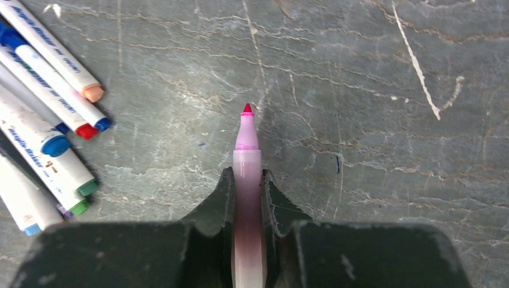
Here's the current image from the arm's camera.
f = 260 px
The separation between the fingertips and the pink marker at pixel (248, 269) measures 2.0 inches.
Weighing the white pen at pixel (15, 12) against the blue cap at pixel (57, 145), the one closer to the hand is the blue cap.
